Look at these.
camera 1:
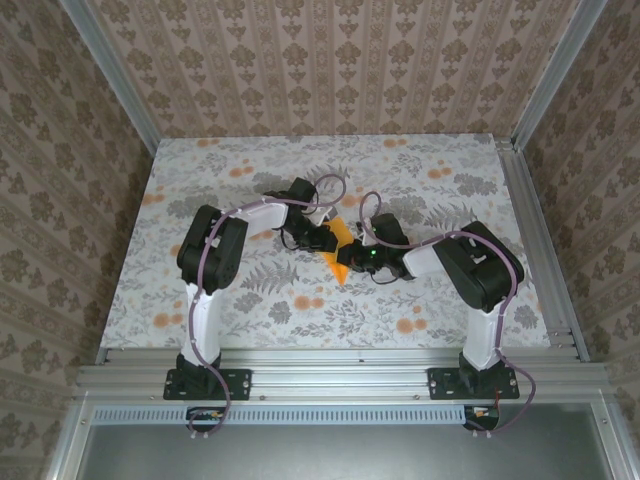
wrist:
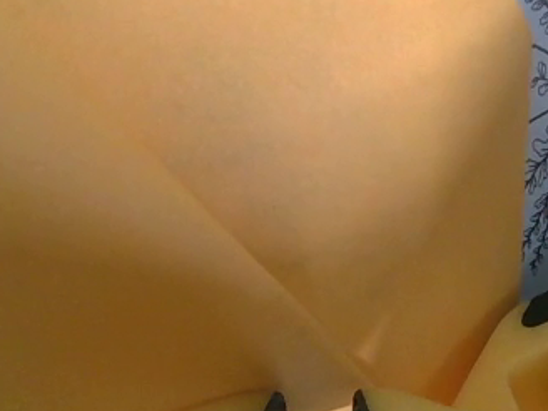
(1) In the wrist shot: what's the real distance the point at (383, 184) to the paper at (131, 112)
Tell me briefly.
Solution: roughly 4.1cm
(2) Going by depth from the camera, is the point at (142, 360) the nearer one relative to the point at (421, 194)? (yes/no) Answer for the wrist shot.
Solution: Yes.
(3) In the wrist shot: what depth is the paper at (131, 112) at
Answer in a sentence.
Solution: The depth is 7.1cm.
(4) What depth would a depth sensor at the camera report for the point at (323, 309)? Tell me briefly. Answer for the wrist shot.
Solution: Somewhere near 9.5cm.
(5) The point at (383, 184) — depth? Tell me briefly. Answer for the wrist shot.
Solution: 9.6cm.
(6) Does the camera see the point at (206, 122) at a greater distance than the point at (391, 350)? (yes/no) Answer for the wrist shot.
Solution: No.
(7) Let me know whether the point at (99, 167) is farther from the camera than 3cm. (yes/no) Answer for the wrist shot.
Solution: Yes.
